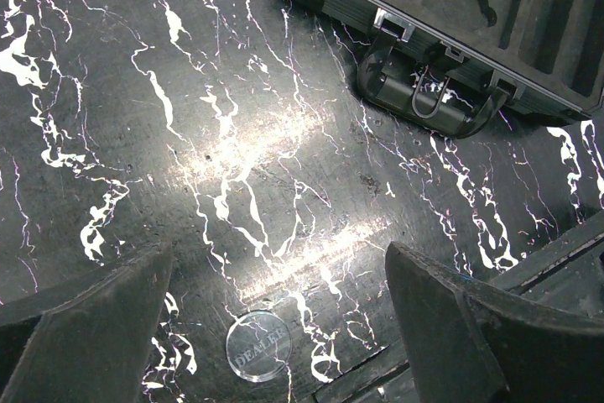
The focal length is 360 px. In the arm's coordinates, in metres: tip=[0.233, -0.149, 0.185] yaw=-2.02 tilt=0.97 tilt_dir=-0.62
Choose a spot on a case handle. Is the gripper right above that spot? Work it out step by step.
Case handle: at (436, 92)
Going straight down, the gripper lands at: (232, 239)
Offset right in the picture ≈ 0.204 m
Offset up in the picture ≈ 0.146 m
Picture right, in the arm's axes = (cos(yaw), sin(yaw)) = (cos(-2.02), sin(-2.02)) = (-0.434, -0.901)
Picture up, in the arm's axes = (-sin(yaw), cos(yaw)) = (0.901, -0.434)
Move = offset right * picture right + offset up * picture up = 0.204 * (-0.434, -0.901) + 0.146 * (0.901, -0.434) = (0.043, -0.247) m
Target = tip + move = (0.233, -0.149) + (0.043, -0.247) = (0.276, -0.396) m
Length of the move = sqrt(0.043^2 + (-0.247)^2) = 0.251 m
Lined up (within 0.02 m)? 0.251 >= 0.02, so no
